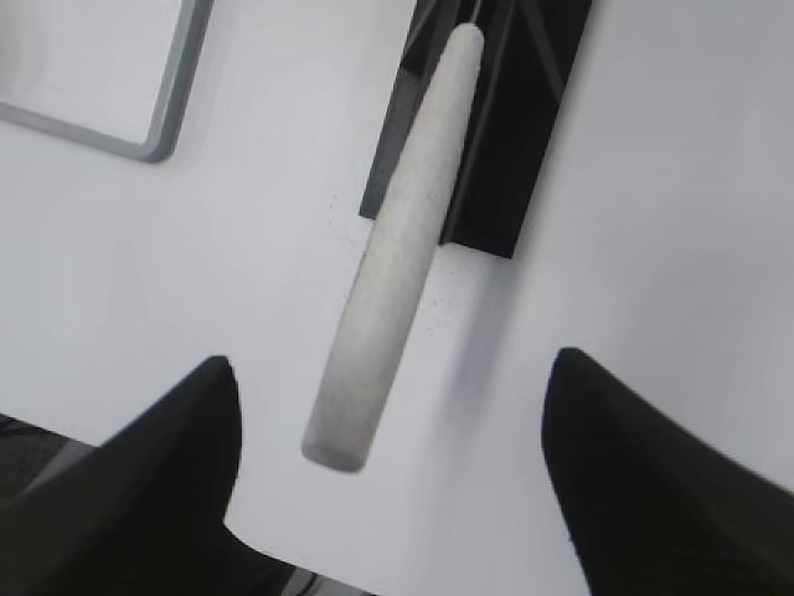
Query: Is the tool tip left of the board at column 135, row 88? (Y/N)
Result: N
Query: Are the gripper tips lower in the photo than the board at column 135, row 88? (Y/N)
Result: Y
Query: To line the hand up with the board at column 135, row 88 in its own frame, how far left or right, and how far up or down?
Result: left 12.5 centimeters, then up 3.1 centimeters
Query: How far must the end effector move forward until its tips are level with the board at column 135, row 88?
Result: 22.3 centimeters
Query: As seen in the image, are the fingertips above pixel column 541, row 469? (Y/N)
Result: Y
